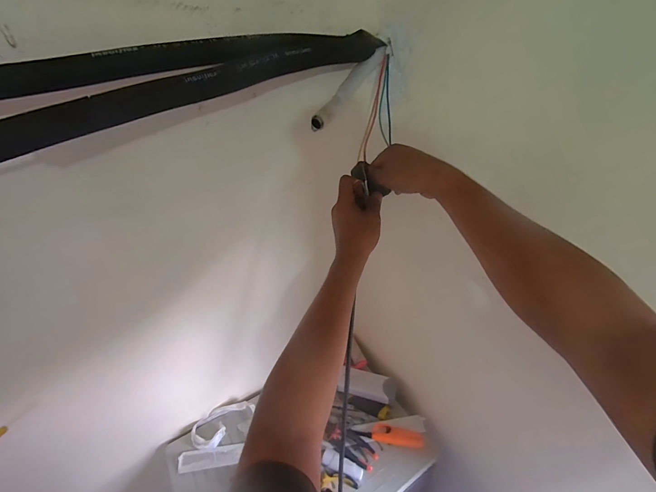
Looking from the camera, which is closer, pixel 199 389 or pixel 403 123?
pixel 403 123

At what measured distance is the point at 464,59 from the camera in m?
0.51

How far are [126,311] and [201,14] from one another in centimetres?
72.0

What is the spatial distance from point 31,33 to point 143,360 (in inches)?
27.46

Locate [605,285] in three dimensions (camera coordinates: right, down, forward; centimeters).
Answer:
(27.3, 3.9, 29.1)

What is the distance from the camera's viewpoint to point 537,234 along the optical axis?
0.34 meters

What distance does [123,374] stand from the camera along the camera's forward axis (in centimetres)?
73.2

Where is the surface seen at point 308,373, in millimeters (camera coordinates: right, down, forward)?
(-24, 158, 367)

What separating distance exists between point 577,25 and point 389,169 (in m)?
0.29

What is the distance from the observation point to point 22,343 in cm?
60.2

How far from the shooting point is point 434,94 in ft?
1.81

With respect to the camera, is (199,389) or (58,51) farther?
(199,389)

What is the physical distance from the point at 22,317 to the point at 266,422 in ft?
2.17

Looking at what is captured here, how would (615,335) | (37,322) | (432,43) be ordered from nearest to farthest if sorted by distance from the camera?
(615,335) < (432,43) < (37,322)

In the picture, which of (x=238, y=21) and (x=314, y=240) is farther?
(x=314, y=240)

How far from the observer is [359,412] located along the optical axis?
2.707ft

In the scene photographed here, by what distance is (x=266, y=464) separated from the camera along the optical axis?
0.28 m

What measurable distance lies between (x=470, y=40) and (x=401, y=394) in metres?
0.86

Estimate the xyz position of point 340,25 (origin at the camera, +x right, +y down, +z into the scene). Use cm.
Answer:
(2.3, -39.9, 53.3)

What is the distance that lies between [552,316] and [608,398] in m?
0.08

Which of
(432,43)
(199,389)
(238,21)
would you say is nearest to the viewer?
(238,21)

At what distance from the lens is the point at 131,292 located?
2.550 feet

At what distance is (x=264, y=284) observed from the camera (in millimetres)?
731
